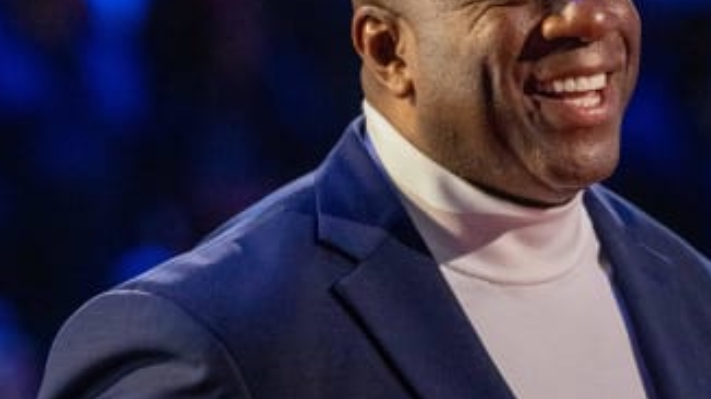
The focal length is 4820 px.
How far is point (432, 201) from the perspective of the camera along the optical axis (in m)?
3.88

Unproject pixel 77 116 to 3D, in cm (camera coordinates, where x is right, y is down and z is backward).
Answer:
(-55, -16, -953)

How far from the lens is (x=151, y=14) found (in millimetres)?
10129

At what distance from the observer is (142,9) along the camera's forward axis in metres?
10.1

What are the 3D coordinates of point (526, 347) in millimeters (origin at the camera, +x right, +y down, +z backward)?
(138, 120, -3882)

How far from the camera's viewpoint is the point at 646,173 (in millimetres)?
10060

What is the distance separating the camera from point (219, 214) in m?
9.49

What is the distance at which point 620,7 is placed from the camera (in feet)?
12.4

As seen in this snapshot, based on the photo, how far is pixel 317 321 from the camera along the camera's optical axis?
12.0ft

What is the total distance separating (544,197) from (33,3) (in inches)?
229

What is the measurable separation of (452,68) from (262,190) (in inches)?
238

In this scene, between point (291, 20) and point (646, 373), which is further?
point (291, 20)

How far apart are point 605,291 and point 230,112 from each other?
231 inches

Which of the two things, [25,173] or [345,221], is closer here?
[345,221]

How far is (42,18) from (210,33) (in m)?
0.56

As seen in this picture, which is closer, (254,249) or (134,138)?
(254,249)

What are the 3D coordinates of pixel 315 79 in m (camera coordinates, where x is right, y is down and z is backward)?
(-0.09, -0.25, -10.19)

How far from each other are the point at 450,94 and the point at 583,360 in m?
0.30

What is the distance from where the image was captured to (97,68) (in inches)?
381

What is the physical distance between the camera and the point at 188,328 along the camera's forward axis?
11.5ft

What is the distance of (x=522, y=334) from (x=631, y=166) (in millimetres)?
6175
